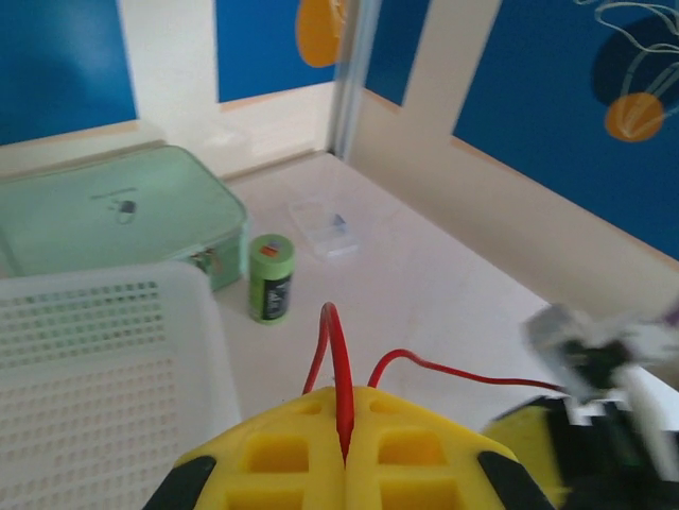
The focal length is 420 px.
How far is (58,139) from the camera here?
1.701ft

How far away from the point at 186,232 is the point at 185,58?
261 millimetres

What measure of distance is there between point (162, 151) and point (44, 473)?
408mm

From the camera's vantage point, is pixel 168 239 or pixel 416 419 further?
pixel 168 239

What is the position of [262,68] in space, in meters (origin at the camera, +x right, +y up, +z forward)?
(-0.124, 0.297, 0.666)

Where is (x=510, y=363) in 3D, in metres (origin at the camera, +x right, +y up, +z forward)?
(0.217, -0.139, 0.528)

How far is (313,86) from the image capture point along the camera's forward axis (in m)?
0.764

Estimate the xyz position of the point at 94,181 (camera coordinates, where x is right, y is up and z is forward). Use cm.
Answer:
(-30.7, 9.2, 51.8)

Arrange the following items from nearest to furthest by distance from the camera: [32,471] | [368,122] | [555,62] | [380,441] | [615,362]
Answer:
[380,441] → [615,362] → [32,471] → [555,62] → [368,122]

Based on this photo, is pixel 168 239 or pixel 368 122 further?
pixel 368 122

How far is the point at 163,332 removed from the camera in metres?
0.445

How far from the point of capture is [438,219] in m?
0.790

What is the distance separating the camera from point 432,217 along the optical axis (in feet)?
2.620

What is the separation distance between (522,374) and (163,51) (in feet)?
2.039

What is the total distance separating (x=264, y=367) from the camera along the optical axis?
18.49 inches

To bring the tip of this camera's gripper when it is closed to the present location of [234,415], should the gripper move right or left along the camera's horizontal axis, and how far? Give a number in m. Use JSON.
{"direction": "left", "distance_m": 0.082}

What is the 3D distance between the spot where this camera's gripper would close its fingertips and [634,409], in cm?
17.5

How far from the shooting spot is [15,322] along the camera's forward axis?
0.385 metres

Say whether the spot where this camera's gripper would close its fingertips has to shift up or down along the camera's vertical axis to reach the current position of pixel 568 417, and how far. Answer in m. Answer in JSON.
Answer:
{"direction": "down", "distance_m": 0.058}

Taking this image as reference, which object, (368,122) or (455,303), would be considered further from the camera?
(368,122)

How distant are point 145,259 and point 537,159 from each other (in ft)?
1.807

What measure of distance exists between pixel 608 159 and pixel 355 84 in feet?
1.482

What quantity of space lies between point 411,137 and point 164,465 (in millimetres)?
634

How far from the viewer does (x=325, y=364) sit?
484 millimetres

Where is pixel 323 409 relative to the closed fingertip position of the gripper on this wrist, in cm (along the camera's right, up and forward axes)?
(-0.5, 0.5, -1.3)

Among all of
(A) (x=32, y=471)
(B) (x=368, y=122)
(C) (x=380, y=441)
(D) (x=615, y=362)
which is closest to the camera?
(C) (x=380, y=441)

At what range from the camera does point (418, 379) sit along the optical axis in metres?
0.489
